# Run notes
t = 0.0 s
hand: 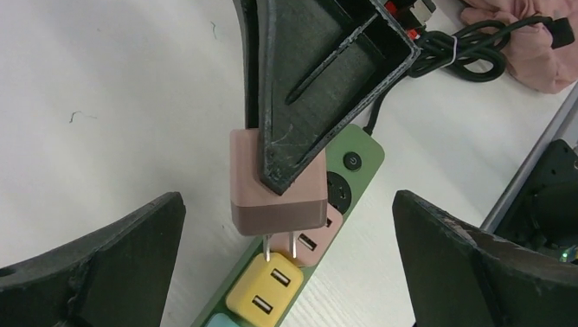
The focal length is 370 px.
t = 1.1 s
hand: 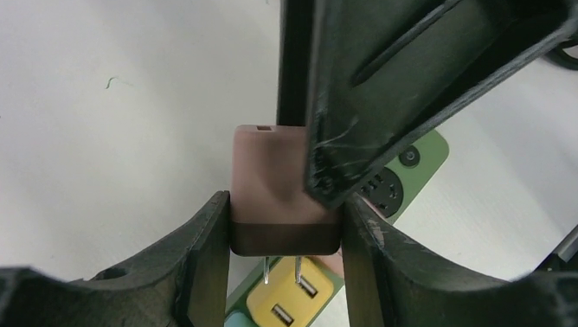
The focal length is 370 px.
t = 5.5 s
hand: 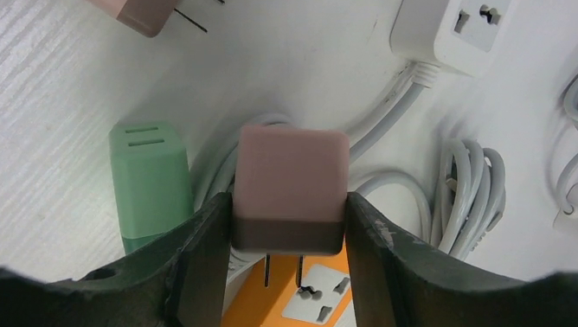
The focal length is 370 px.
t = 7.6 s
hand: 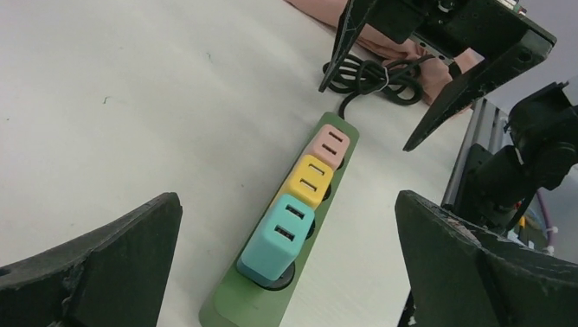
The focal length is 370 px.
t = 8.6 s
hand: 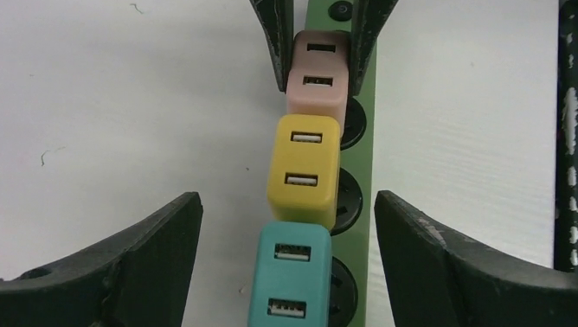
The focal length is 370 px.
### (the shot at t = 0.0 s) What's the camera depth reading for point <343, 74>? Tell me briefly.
The camera sees point <343, 74> at a depth of 0.153 meters.

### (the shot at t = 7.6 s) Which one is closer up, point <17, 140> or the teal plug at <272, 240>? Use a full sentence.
Measured from the camera, the closer of point <17, 140> and the teal plug at <272, 240> is the teal plug at <272, 240>.

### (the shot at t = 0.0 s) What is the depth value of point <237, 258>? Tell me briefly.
The depth of point <237, 258> is 0.287 meters.

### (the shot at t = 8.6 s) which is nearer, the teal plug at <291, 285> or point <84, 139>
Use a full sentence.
Between the teal plug at <291, 285> and point <84, 139>, the one closer to the camera is the teal plug at <291, 285>.

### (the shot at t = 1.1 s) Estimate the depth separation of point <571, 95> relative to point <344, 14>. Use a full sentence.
Along the optical axis, point <571, 95> lies beyond point <344, 14> by 0.248 meters.

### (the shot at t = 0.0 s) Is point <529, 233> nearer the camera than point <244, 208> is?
No

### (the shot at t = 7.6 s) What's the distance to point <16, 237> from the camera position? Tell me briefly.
Looking through the camera, point <16, 237> is about 0.225 meters away.

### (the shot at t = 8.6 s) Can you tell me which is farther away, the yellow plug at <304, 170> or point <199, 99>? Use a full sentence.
Looking at the yellow plug at <304, 170> and point <199, 99>, the one further back is point <199, 99>.

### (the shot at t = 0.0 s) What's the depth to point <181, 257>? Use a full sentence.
The estimated depth of point <181, 257> from the camera is 0.274 meters.

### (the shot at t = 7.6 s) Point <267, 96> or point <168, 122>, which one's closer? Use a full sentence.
Between point <168, 122> and point <267, 96>, the one more in the foreground is point <168, 122>.

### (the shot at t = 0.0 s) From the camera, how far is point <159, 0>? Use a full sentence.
From where the picture was taken, point <159, 0> is about 0.318 meters away.

